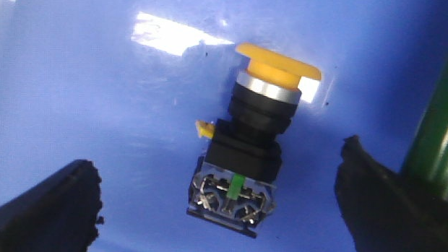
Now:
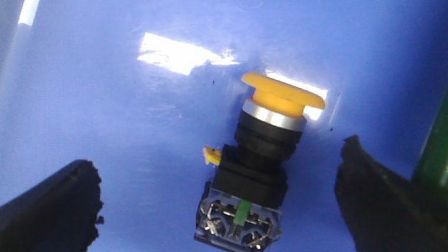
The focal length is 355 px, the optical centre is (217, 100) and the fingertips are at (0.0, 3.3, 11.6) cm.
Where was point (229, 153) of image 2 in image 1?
[222, 127]
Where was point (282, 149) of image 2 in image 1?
[276, 122]
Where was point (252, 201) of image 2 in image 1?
[246, 175]
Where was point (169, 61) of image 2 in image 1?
[160, 31]
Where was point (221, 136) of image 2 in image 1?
[214, 110]
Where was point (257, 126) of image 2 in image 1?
[252, 99]
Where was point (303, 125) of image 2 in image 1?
[298, 97]
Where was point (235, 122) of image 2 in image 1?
[228, 95]
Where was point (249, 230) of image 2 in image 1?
[242, 205]
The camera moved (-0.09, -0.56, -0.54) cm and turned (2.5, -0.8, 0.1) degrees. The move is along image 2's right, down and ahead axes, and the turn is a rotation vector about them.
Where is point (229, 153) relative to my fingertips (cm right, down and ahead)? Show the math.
Same point in image 1: (222, 127)
Lens distortion: small
Without the rotation = (222, 127) rotated by (-2.5, 0.8, -0.1) degrees = (227, 143)
Disparity in y = 143 − 153 = -10 px
Pixels from centre = 143 − 100 = 43 px
Depth = (focal length × move down − pixels from centre × move ahead) / disparity = (355 × (-0.56) − 43 × (-0.54)) / (-10) = (-198.8 − (-23.22)) / (-10) = -175.58 / (-10) = 17.6 cm
Right of the camera = (x − centre x) × depth / focal length = (229 − 217) × 17.6 / 355 = 0.6 cm
Down from the camera = (y − centre y) × depth / focal length = (153 − 100) × 17.6 / 355 = 2.6 cm
Offset = (right, down, depth) − fingertips = (0.6, 2.6, 17.6) − (0.0, 3.3, 11.6) = (0.6, -0.7, 6.0) cm
Between the fingers? no
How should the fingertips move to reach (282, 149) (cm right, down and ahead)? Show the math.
Same point in image 1: (276, 122)
Lens distortion: small
Without the rotation = (276, 122) rotated by (-2.5, 0.8, -0.1) degrees = (281, 138)
Disparity in y = 138 − 149 = -11 px
Pixels from centre = 138 − 100 = 38 px
Depth = (focal length × move down − pixels from centre × move ahead) / disparity = (355 × (-0.56) − 38 × (-0.54)) / (-11) = (-198.8 − (-20.52)) / (-11) = -178.28 / (-11) = 16.2 cm
Right of the camera = (x − centre x) × depth / focal length = (282 − 217) × 16.2 / 355 = 3.0 cm
Down from the camera = (y − centre y) × depth / focal length = (149 − 100) × 16.2 / 355 = 2.2 cm
Offset = (right, down, depth) − fingertips = (3.0, 2.2, 16.2) − (0.0, 3.3, 11.6) = (3.0, -1.1, 4.6) cm
Between the fingers? no
